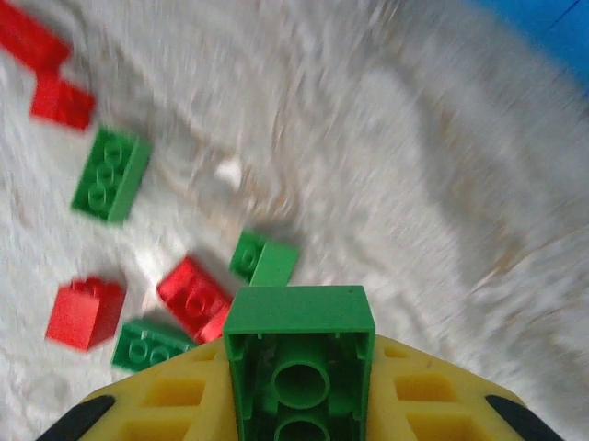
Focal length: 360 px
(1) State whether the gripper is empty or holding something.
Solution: Holding a green brick
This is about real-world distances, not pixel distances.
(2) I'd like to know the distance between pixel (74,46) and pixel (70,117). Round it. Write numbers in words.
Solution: seven centimetres
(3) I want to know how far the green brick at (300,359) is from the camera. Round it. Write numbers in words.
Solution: eight centimetres
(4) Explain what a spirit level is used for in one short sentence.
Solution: A spirit level is used to check whether a surface is perfectly horizontal or vertical.
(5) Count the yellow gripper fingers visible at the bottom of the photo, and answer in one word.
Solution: Two
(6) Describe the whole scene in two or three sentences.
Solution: A yellow gripper with dark tips reaches in from the bottom edge, with a green toy brick between its fingers. Red and green toy bricks lie scattered over the left side of a pale, marbled surface. Something bright blue shows in the top right corner.
